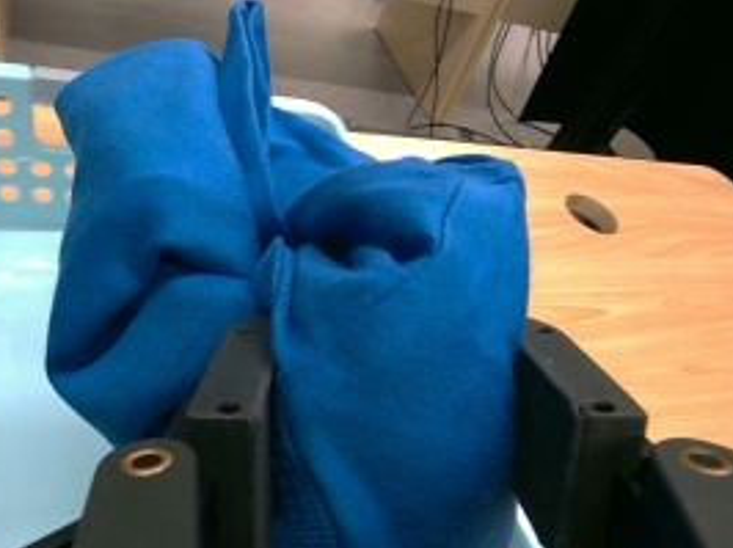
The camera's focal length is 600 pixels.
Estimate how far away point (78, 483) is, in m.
0.23
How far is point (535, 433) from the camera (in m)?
0.08
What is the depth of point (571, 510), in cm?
7.5
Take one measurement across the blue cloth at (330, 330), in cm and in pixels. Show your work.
Physical size ≈ 7.6 cm
Endpoints: (49, 319), (520, 339)
Size in pixels = √((520 − 49)² + (339 − 319)²) = 471 px
